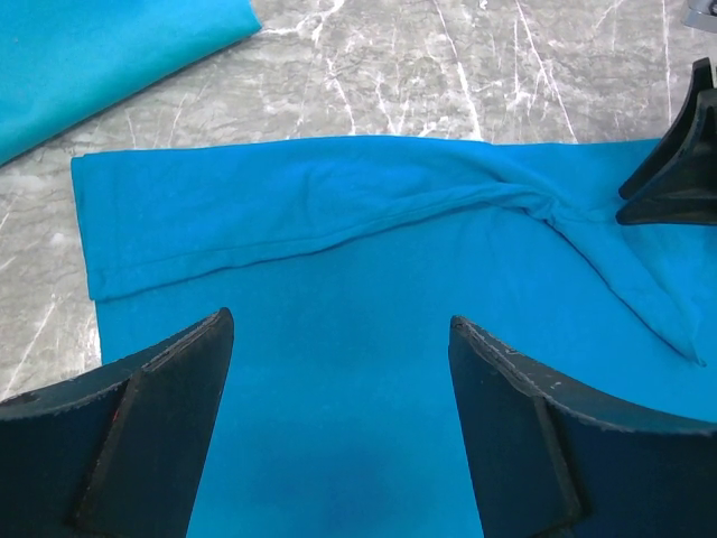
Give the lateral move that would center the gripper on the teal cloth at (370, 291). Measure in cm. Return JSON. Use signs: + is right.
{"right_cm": 1.5}
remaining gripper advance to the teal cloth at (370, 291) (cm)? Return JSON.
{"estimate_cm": 12.3}
